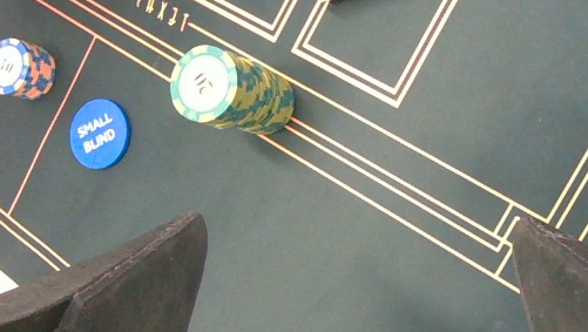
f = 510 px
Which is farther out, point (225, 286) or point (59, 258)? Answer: Point (59, 258).
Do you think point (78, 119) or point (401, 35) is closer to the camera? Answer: Point (401, 35).
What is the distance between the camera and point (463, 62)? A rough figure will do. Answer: 278 mm.
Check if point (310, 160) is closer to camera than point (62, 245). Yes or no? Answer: Yes.
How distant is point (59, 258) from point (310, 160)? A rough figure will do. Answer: 203 mm.
